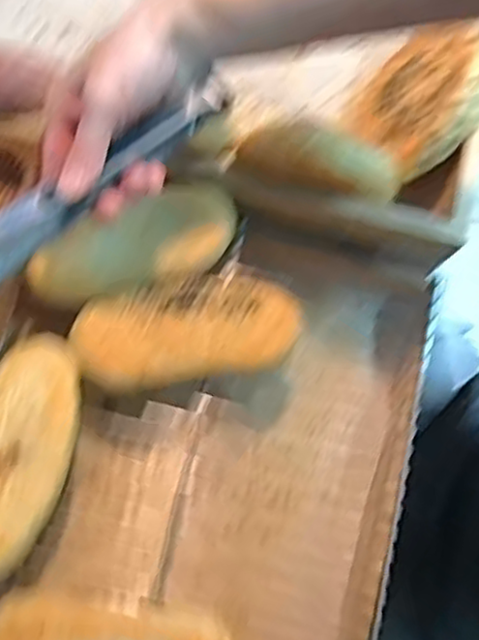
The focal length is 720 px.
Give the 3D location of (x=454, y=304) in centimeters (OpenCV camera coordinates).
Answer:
(45.3, -3.2, 154.9)

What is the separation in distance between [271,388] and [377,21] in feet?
0.803

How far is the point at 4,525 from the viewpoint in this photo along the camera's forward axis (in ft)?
1.463

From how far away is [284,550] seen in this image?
0.515 m

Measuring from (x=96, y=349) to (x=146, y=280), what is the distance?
0.057 metres

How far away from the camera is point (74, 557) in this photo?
1.554 feet

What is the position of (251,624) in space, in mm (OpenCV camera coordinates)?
(8, 213, 500)

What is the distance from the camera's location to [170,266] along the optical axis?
1.586 ft

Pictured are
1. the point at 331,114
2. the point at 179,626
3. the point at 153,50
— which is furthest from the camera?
the point at 331,114

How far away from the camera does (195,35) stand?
39.1cm

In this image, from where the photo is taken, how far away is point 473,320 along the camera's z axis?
156.0 cm

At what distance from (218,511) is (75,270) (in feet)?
0.659

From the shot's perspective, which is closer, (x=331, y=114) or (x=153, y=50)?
(x=153, y=50)

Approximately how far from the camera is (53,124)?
1.338 ft

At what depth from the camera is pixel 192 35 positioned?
39.1 centimetres

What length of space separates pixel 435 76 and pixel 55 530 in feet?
1.323

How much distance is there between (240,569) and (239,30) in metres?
0.356

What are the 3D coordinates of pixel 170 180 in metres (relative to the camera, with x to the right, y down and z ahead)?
(-0.048, -0.096, 0.491)

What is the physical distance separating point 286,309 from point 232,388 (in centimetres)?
6.8

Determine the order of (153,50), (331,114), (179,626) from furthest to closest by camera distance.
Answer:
1. (331,114)
2. (179,626)
3. (153,50)

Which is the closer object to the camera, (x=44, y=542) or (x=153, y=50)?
(x=153, y=50)

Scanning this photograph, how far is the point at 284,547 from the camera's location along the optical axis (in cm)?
51.6

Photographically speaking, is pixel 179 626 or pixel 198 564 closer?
pixel 179 626
